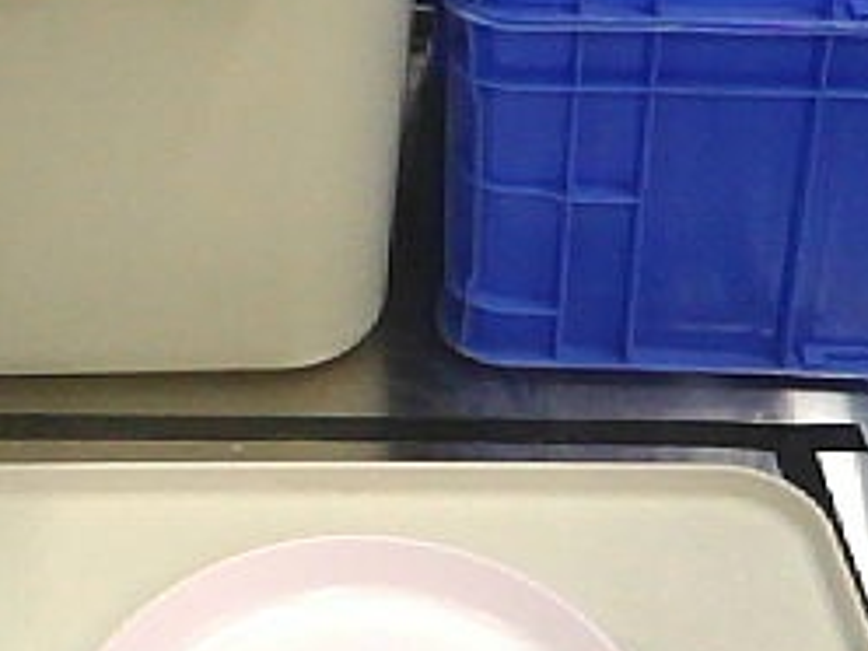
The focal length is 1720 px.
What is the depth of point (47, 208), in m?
0.673
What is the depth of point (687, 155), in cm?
67.7
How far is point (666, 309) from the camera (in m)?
0.708
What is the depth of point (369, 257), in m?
0.703
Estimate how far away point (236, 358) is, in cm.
71.0
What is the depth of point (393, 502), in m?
0.645
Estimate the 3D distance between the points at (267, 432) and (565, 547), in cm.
14.9
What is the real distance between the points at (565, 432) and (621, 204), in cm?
9.5
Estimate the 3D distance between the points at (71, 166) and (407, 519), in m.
0.185
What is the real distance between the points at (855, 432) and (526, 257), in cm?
15.1
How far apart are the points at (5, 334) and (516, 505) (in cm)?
21.6
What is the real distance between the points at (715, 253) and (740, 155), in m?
0.046
